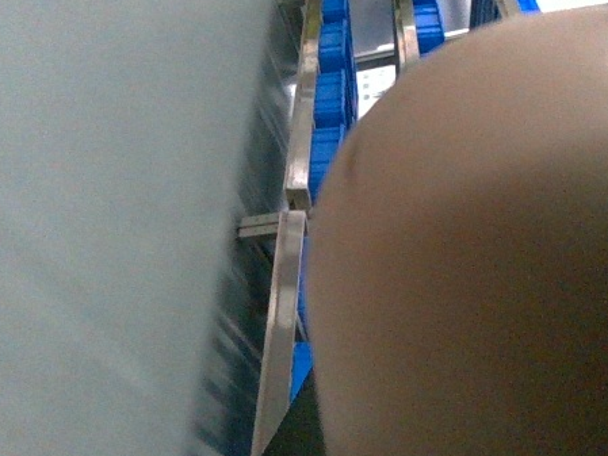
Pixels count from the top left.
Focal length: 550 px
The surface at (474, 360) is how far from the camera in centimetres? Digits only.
6
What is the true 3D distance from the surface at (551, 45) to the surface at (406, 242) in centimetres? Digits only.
3
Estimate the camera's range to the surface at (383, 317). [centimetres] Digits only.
7
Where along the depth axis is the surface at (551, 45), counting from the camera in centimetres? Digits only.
7
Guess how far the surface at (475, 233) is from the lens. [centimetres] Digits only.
6
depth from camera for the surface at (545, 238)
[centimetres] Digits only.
6
